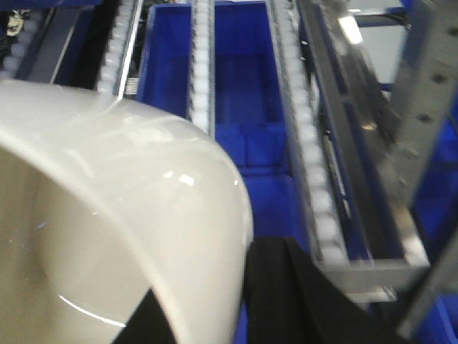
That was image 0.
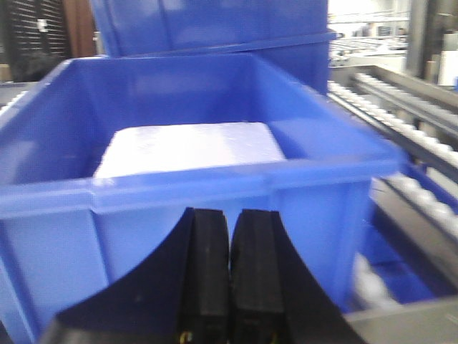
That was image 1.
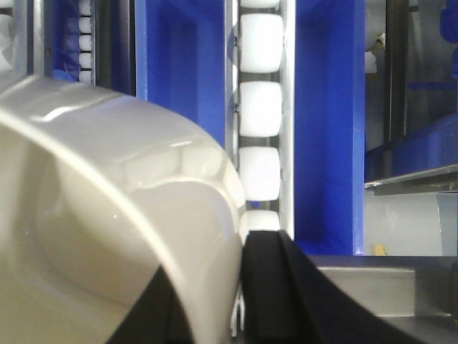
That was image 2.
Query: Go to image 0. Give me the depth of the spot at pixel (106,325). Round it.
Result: 16 centimeters
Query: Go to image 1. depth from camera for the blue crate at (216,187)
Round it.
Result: 23 centimeters
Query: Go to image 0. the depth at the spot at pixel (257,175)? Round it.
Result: 94 centimeters
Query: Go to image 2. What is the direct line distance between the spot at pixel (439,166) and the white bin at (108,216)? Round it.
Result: 41 centimeters
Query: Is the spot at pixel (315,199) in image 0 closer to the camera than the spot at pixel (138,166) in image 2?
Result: Nope
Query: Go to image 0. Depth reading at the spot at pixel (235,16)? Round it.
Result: 107 centimeters
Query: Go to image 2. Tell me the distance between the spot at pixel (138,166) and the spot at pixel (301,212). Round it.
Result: 56 centimeters
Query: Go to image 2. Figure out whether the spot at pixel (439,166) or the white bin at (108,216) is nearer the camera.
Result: The white bin at (108,216)
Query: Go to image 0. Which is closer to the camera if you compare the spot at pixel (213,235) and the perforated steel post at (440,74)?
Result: The spot at pixel (213,235)
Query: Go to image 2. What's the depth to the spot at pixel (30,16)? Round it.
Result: 21 centimeters
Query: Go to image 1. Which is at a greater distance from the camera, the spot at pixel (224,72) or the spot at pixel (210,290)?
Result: The spot at pixel (224,72)
